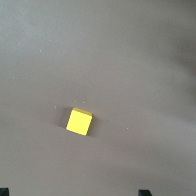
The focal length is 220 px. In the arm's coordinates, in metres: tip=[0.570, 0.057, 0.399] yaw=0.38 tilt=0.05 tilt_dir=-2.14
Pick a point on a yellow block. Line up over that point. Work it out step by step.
Yellow block: pixel (79, 121)
Spot straight below the gripper: (90, 118)
Offset right in the image ≈ -0.025 m
Offset up in the image ≈ -0.007 m
Image right, in the arm's axes = (cos(yaw), sin(yaw)) = (cos(0.38), sin(0.38)) = (0.929, 0.371)
Image up, in the arm's axes = (-sin(yaw), cos(yaw)) = (-0.371, 0.929)
Move = offset right × image right + offset up × image up = -0.025 × (0.929, 0.371) + (-0.007) × (-0.371, 0.929) = (-0.021, -0.016) m
New position = tip + move = (0.570, 0.057) + (-0.021, -0.016) = (0.549, 0.041) m
Distance to move = √((-0.021)² + (-0.016)²) = 0.026 m
Already lined up (within 0.02 m)? 0.026 ≥ 0.02, so no
